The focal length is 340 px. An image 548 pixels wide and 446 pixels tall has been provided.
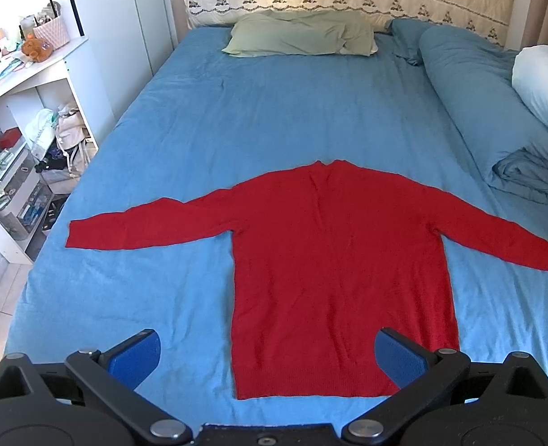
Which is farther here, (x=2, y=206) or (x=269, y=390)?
(x=2, y=206)

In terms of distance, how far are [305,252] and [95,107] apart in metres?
0.992

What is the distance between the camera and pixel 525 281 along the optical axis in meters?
0.598

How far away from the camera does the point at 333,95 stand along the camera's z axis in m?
1.085

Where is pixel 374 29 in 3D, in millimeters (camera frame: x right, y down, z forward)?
(528, -1037, 1489)

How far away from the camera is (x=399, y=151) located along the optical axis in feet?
2.909

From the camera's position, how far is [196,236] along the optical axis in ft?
2.299

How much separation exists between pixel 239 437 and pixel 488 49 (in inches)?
59.30

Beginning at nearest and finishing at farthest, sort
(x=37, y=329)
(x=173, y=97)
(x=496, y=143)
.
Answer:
1. (x=37, y=329)
2. (x=496, y=143)
3. (x=173, y=97)

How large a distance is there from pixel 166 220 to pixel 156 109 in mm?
521

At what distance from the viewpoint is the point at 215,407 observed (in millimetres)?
477

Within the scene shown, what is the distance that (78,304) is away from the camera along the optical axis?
59.2cm

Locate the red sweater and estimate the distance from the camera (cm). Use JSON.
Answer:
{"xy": [339, 268], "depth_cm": 65.0}

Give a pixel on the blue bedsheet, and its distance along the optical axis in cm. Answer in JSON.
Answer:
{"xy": [271, 114], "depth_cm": 100.7}

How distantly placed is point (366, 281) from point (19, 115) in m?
1.380

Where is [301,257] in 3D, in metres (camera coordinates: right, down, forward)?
(0.055, 0.068, 0.666)

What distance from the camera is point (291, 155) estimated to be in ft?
2.872

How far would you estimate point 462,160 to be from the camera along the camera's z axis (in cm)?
85.5
